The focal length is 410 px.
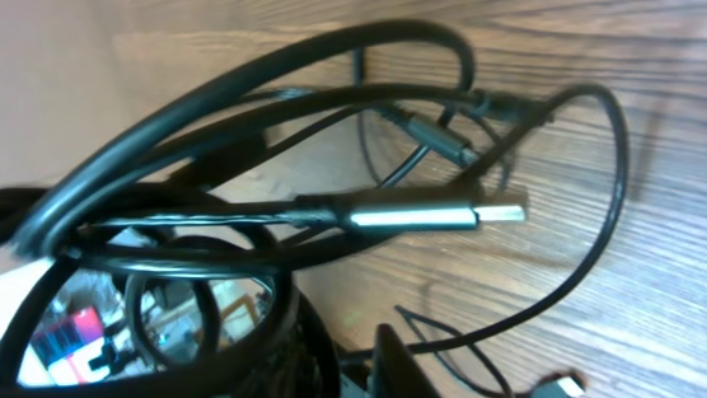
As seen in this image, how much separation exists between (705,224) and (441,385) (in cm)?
26.3

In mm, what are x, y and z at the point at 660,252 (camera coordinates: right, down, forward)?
(150, 26, 202)

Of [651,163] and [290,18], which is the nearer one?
[651,163]

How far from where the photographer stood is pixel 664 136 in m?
0.18

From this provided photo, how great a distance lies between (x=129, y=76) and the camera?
745mm

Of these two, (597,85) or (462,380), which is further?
(462,380)

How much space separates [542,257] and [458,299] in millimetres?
88

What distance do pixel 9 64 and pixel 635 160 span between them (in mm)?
863

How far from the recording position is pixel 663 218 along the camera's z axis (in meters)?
0.20

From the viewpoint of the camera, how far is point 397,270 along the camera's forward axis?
14.39 inches

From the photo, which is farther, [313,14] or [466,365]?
[466,365]

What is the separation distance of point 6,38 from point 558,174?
83.4 centimetres

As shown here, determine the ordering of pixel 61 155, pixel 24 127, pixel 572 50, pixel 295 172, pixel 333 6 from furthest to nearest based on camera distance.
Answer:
pixel 61 155, pixel 24 127, pixel 295 172, pixel 333 6, pixel 572 50

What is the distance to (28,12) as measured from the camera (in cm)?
66.0

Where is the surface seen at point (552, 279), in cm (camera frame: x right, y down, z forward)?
(12.1, 4.9, 25.3)

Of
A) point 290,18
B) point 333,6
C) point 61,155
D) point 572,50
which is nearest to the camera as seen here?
point 572,50

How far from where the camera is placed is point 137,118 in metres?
0.81

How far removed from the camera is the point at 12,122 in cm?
68.0

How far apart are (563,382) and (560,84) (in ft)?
0.64

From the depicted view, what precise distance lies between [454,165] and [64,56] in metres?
0.75

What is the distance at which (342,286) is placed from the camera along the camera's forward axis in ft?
1.48

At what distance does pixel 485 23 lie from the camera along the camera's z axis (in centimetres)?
22.2

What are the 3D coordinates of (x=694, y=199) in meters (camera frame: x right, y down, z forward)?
(0.151, 0.000, 0.183)
